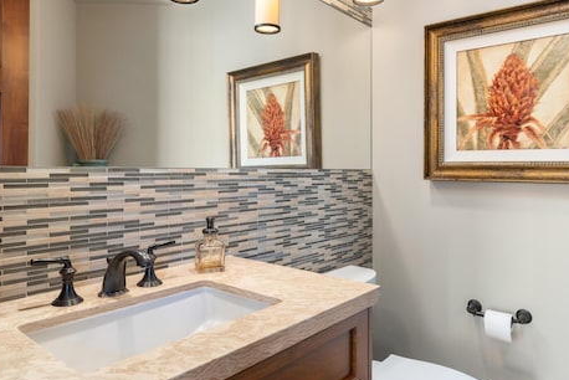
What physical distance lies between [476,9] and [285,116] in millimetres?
948

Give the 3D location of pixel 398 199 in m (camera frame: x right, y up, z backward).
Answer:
(0.55, -0.04, -1.96)

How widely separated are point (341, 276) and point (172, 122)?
0.93 metres

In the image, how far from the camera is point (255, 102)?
4.87ft

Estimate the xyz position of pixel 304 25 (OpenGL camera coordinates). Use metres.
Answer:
(0.09, 0.70, -1.66)

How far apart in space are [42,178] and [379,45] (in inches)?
64.6

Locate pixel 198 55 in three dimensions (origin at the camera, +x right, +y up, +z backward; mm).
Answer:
(-272, 427, -1244)

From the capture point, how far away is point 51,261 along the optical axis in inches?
32.8

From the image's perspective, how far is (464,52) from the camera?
1.70 meters

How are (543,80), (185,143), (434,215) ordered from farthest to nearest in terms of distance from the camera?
(434,215) > (543,80) > (185,143)

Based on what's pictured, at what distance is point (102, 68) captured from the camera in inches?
38.8

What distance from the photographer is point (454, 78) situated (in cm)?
174

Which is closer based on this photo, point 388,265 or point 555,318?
point 555,318

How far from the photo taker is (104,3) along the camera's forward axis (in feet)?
3.23

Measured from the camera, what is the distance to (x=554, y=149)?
1.51 meters

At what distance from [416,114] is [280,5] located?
2.66 ft

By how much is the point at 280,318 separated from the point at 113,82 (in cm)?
71

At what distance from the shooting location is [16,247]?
0.86 m

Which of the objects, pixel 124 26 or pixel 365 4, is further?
pixel 365 4

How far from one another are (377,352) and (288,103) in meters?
1.32

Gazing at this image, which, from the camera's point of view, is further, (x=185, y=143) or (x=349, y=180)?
(x=349, y=180)

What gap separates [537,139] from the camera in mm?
1550

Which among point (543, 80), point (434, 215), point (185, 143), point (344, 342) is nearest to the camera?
point (344, 342)
